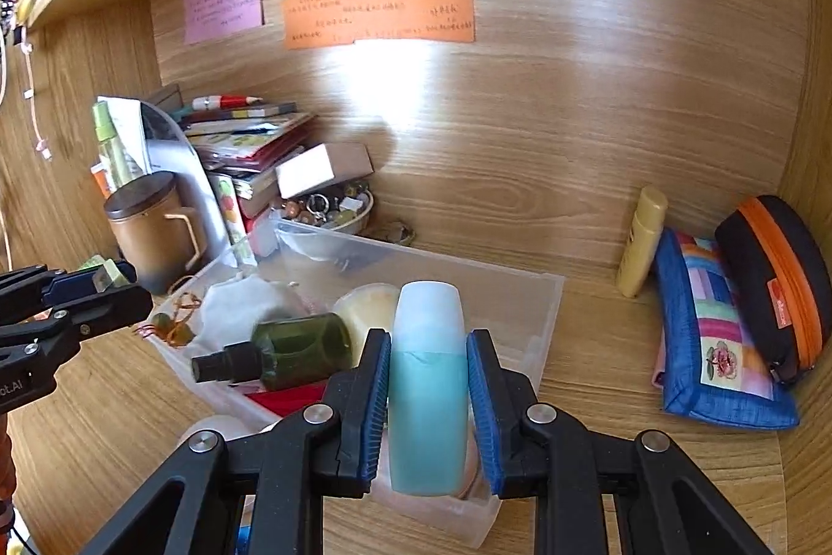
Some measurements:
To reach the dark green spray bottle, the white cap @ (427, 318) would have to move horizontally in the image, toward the left.
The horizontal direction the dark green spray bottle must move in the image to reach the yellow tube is right.
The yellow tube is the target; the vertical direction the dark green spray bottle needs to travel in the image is up.
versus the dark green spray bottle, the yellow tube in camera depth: farther
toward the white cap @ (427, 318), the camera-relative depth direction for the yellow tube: closer
